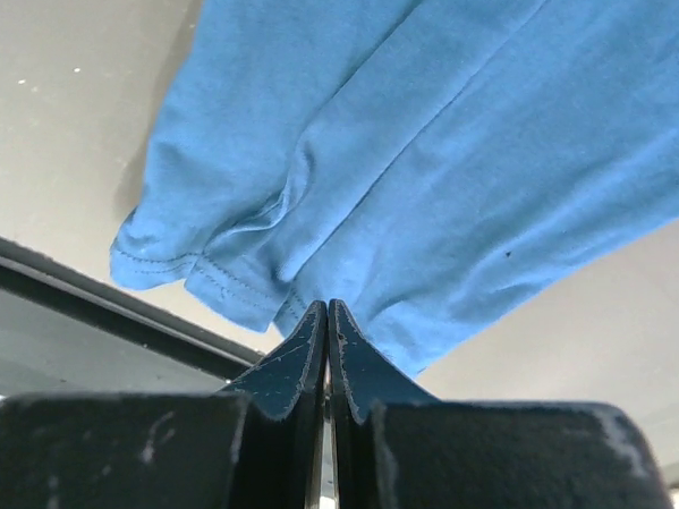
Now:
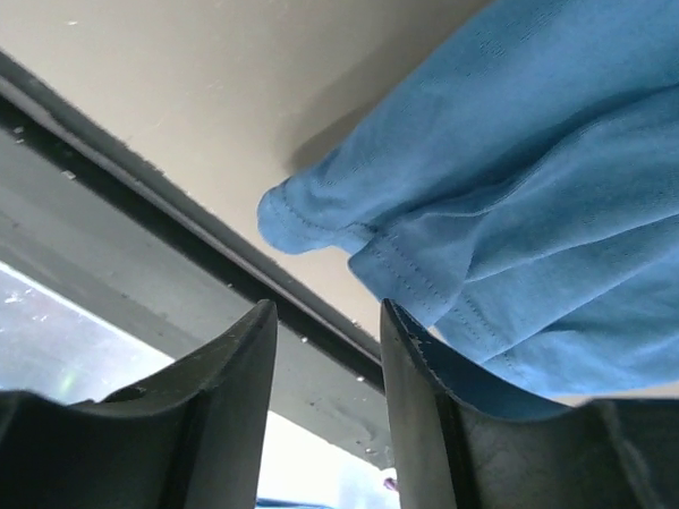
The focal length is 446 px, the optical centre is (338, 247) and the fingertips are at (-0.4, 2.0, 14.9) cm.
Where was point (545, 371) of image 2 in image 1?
[400, 344]
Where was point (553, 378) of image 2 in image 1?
[411, 348]
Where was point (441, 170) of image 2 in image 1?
[222, 195]
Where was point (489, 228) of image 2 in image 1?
[285, 232]
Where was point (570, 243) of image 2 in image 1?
[331, 224]
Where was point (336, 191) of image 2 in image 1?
[146, 229]
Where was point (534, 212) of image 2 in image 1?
[308, 211]
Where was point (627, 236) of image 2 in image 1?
[365, 205]
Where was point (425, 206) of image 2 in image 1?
[231, 227]
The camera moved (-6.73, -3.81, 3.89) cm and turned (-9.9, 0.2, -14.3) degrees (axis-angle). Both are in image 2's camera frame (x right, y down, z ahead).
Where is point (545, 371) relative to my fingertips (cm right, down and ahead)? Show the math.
Same point in image 1: (400, 344)
Lens distortion: small
With the camera's turn undone = (400, 344) rotated by (9.9, -0.2, 14.3) degrees = (381, 278)
Parallax in x = 381 - 545 = -164 px
Pixels from centre = 381 - 338 = 43 px
Depth = (focal length * move right - pixels from centre * move ahead) / parallax = (446 * (-6.73) - 43 * 3.89) / (-164) = (-3001.58 - 167.27) / (-164) = -3168.85 / (-164) = 19.3 cm
Right of the camera = (x - centre x) * depth / focal length = (545 - 338) * 19.3 / 446 = 9.0 cm
Down from the camera = (y - centre y) * depth / focal length = (371 - 247) * 19.3 / 446 = 5.4 cm
From the fingertips = (right, down, depth) - fingertips = (9.0, 5.4, 19.3) - (-0.4, 2.0, 14.9) = (9.4, 3.4, 4.4) cm
Would closing now pinch that exact spot? no
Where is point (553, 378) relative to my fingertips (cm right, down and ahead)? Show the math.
Same point in image 1: (411, 348)
Lens distortion: small
With the camera's turn undone = (411, 348) rotated by (9.9, -0.2, 14.3) degrees = (390, 284)
Parallax in x = 390 - 553 = -163 px
Pixels from centre = 390 - 338 = 52 px
Depth = (focal length * move right - pixels from centre * move ahead) / parallax = (446 * (-6.73) - 52 * 3.89) / (-163) = (-3001.58 - 202.28) / (-163) = -3203.86 / (-163) = 19.7 cm
Right of the camera ~ 9.6 cm
Down from the camera ~ 5.8 cm
From the fingertips = (right, down, depth) - fingertips = (9.6, 5.8, 19.7) - (-0.4, 2.0, 14.9) = (10.0, 3.8, 4.8) cm
Would closing now pinch that exact spot? no
